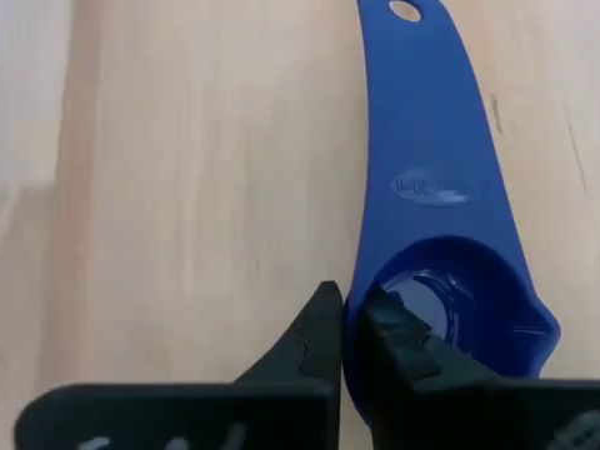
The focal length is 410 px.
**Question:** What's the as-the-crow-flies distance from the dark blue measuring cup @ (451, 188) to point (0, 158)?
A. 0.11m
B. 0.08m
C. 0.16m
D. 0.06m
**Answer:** C

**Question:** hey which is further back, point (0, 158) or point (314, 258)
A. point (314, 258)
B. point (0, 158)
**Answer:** B

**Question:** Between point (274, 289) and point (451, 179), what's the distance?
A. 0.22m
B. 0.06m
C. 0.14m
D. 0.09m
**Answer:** B

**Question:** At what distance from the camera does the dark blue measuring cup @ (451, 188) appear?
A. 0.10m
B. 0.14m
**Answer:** A

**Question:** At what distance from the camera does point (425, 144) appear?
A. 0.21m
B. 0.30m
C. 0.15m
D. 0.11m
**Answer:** D

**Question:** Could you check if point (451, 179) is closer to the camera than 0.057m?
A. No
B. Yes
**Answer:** A

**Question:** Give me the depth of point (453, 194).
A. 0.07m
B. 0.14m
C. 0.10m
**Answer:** C

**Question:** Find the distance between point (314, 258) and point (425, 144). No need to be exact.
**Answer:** 0.05m

